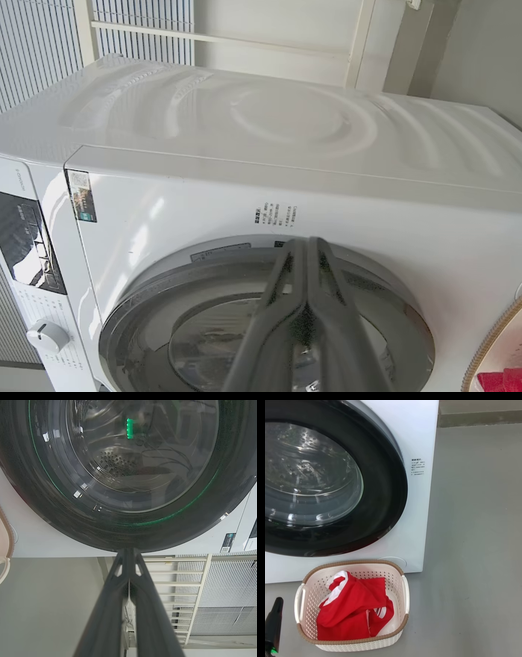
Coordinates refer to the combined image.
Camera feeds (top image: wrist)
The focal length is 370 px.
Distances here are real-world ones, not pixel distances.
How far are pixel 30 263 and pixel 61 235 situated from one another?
8.0 cm

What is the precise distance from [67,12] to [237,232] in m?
1.111

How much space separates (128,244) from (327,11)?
971mm

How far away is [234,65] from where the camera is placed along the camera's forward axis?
3.998 ft

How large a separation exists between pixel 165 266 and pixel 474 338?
0.456m

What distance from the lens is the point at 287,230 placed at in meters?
0.432

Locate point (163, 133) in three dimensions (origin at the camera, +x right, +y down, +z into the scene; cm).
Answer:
(-12.7, -8.1, 49.1)

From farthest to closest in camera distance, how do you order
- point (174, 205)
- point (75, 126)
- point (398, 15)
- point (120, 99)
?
point (398, 15) → point (120, 99) → point (75, 126) → point (174, 205)

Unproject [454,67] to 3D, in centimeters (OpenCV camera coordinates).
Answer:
(51.1, -34.0, 91.9)

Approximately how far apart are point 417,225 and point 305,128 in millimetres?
222

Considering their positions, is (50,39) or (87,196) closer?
(87,196)

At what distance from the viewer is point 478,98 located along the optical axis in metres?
0.804

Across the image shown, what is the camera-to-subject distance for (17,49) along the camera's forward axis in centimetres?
123.4

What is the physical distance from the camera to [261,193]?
16.18 inches

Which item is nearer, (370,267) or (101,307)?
(370,267)

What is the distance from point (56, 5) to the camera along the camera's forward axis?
115.7 centimetres

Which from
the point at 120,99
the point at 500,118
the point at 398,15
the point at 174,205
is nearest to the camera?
the point at 174,205

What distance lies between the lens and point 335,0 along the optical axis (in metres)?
1.089

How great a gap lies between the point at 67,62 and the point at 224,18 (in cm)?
54.5

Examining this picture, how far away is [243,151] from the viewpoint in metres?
0.469

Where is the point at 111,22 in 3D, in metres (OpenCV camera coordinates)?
(-0.466, -0.541, 1.166)

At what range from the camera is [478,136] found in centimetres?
58.4

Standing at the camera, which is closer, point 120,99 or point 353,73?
point 120,99
